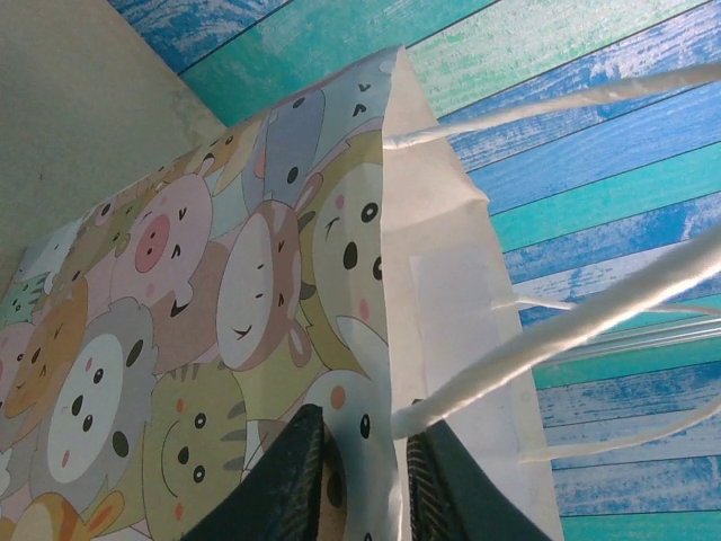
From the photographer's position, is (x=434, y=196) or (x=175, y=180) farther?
(x=434, y=196)

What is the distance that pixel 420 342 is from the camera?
0.836 ft

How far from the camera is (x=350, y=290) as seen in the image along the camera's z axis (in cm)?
10.1

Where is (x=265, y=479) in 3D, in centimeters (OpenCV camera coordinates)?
(-1.4, 2.9, 6.2)

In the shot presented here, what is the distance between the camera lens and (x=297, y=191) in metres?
0.131

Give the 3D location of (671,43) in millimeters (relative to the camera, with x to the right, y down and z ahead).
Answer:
(315, -231, 442)

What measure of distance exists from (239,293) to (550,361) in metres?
0.955

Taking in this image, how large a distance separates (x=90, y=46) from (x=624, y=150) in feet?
1.928

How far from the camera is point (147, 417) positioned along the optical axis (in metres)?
0.140

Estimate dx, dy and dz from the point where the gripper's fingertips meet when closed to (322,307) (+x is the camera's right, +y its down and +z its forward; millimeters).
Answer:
(-10, -24, 12)

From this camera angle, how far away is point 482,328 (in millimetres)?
237

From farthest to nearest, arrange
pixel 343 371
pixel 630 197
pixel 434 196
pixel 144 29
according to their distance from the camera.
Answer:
1. pixel 630 197
2. pixel 144 29
3. pixel 434 196
4. pixel 343 371

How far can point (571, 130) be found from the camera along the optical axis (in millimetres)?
525

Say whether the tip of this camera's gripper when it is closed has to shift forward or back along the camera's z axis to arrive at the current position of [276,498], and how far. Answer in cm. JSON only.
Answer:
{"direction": "back", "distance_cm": 3.8}

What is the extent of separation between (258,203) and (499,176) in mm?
502

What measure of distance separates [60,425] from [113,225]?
93mm

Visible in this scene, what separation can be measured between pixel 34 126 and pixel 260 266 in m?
0.278

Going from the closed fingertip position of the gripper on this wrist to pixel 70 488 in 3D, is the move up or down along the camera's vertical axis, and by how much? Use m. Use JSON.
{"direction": "down", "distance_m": 0.039}

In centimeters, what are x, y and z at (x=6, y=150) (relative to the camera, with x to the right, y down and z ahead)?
(-23.2, -7.8, 28.3)

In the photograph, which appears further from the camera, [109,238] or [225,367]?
[109,238]

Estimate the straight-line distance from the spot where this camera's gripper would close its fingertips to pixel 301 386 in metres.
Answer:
0.020

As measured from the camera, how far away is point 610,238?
679 millimetres

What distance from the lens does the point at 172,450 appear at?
0.129m

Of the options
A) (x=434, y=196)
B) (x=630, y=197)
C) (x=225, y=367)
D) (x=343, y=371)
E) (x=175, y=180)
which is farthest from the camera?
(x=630, y=197)

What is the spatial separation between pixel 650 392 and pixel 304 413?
0.967m

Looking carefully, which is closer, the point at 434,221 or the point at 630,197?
the point at 434,221

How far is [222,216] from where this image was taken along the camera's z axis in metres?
0.156
